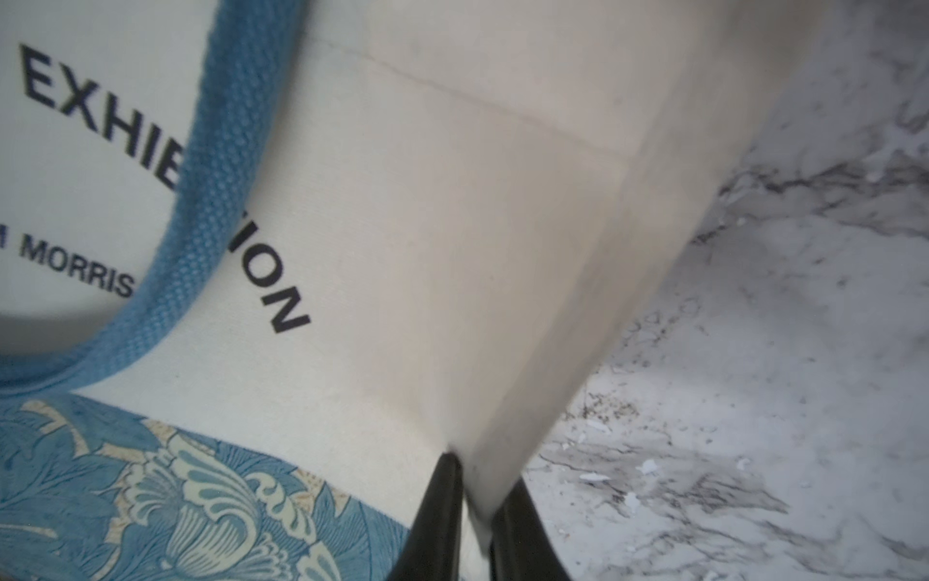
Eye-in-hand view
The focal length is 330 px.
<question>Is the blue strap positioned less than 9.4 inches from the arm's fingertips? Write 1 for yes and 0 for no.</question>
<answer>1</answer>
